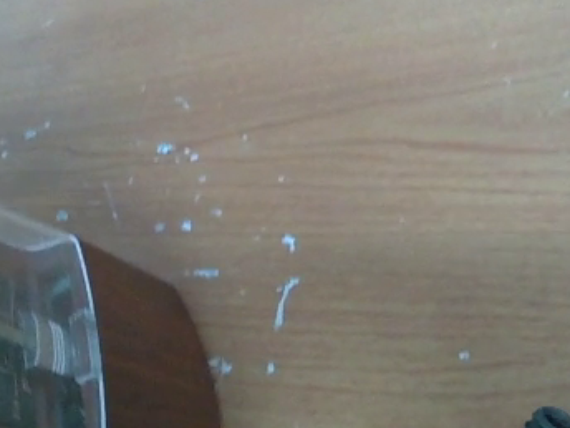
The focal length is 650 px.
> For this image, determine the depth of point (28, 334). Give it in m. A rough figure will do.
0.17 m.
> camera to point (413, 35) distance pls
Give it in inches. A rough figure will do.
11 in.
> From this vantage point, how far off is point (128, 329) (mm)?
195 mm.
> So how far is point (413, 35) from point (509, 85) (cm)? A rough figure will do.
5 cm.
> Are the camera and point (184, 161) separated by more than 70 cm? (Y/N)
N.
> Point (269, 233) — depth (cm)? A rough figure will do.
25 cm.
